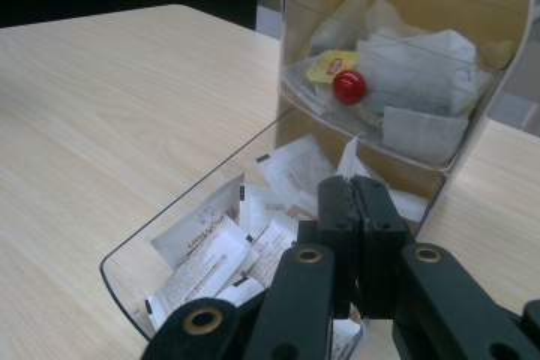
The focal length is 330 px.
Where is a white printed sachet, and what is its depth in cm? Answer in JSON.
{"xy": [183, 236], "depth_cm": 19.2}
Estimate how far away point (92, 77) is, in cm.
39.3
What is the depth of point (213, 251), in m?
0.189
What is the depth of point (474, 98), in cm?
14.6
